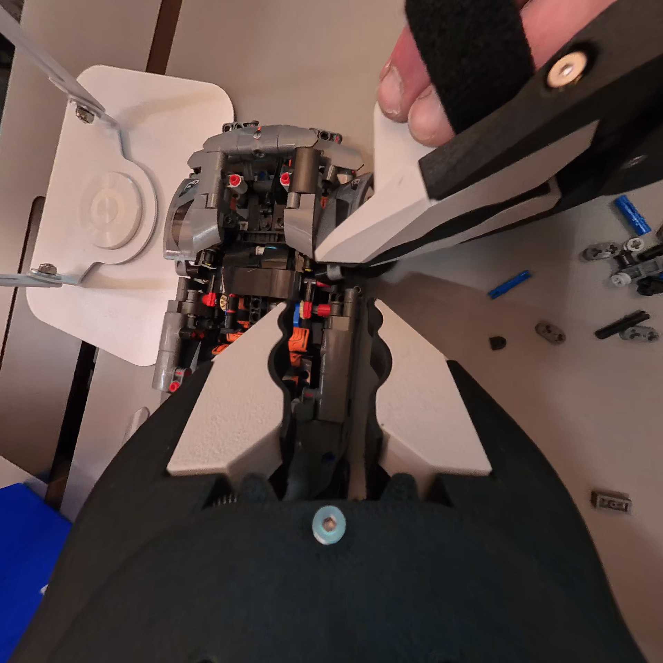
proximity winner the spot at pixel (1, 589) vs the spot at pixel (409, 223) = spot at pixel (409, 223)
which nearer the spot at pixel (280, 184) vs the spot at pixel (253, 57) = spot at pixel (280, 184)
the spot at pixel (101, 444) z-depth (cm) = 24.5
